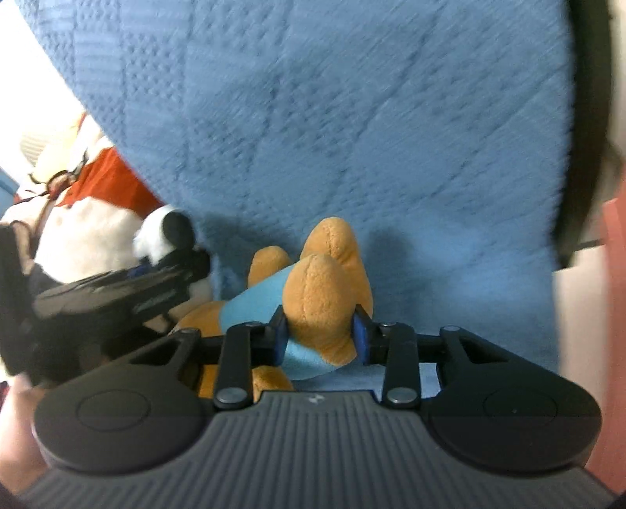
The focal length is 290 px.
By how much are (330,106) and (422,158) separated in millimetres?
54

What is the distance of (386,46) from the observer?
96 mm

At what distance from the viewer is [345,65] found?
4.31 inches

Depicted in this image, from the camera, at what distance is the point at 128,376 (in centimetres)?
5.8

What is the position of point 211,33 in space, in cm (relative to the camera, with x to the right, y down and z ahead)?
(-5.1, -10.4, 10.4)

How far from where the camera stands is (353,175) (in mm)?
166

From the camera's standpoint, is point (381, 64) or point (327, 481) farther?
point (381, 64)

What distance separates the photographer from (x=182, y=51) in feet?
0.371

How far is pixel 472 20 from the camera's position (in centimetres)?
7.1

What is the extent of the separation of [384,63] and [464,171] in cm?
6.9

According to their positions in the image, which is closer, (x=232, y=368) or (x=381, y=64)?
(x=232, y=368)

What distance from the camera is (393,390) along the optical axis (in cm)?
6.3

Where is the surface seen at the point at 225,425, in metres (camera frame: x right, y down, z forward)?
(-0.019, 0.033, 0.050)

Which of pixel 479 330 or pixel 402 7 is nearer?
pixel 402 7

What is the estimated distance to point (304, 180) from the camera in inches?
6.99

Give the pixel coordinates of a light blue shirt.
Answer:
(258,301)

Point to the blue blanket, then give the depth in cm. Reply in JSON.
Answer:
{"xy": [352, 118], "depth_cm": 13.3}

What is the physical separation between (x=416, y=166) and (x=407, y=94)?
43mm

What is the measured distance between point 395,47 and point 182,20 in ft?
0.331
